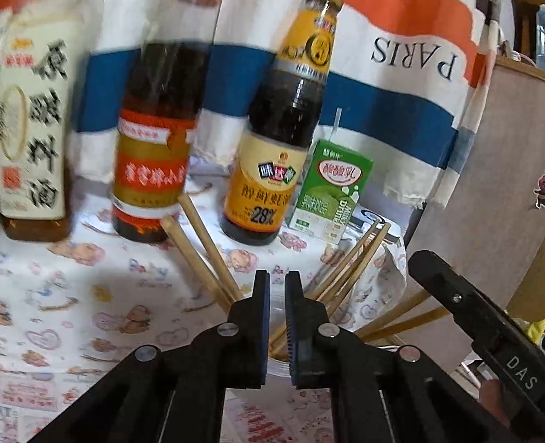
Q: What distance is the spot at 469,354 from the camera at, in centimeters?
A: 29.2cm.
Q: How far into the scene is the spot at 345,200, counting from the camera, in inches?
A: 11.2in.
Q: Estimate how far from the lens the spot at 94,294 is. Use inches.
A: 6.3in.
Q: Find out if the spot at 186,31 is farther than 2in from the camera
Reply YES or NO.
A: YES.
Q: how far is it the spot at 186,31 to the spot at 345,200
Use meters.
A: 0.227m.
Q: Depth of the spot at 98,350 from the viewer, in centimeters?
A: 18.7cm.
